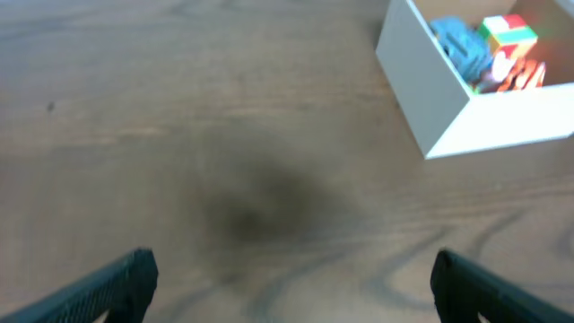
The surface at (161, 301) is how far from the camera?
26.3cm

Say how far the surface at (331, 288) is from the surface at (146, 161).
24.6cm

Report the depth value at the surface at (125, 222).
30.1cm

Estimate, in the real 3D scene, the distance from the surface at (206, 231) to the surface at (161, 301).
7.3cm

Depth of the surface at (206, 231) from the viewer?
29.5cm

